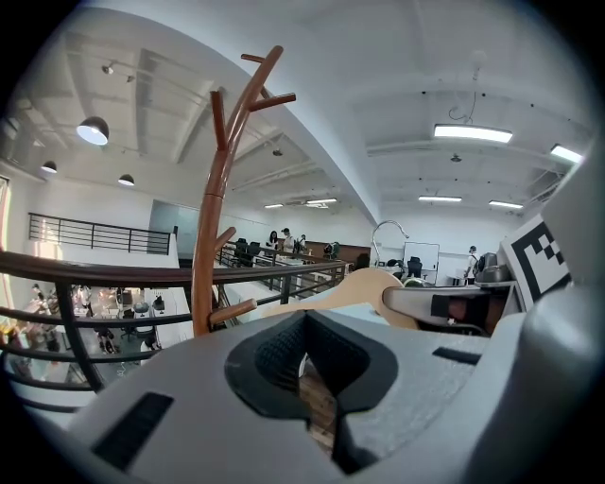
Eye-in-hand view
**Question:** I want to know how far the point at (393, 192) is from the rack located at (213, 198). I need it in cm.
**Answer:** 572.3 cm

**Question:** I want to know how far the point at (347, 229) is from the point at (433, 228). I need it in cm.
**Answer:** 331.8 cm

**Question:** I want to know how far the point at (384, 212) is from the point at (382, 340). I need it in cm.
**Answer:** 601.1 cm

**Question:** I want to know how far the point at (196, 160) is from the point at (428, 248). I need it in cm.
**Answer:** 869.8 cm

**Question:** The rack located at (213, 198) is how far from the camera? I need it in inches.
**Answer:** Close to 7.9 in.

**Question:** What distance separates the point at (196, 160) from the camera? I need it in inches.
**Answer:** Approximately 151.9 in.

